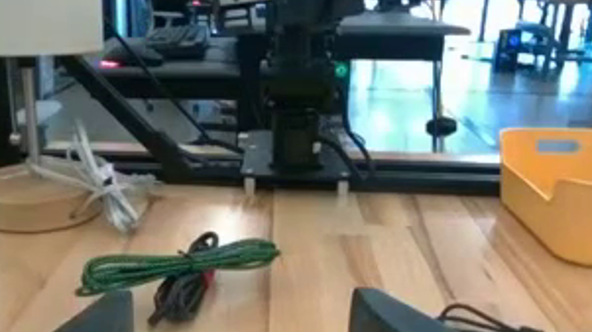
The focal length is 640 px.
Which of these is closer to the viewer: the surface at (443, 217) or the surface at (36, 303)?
The surface at (36, 303) is nearer.
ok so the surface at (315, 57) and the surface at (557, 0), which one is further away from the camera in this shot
The more distant is the surface at (557, 0).
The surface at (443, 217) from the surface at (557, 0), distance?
4471 mm
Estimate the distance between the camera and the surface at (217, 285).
I'd say 513 mm.
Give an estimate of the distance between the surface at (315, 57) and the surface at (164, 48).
approx 672 mm
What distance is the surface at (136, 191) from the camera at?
It's roughly 679 mm from the lens.
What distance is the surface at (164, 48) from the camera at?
It's about 1304 mm away.
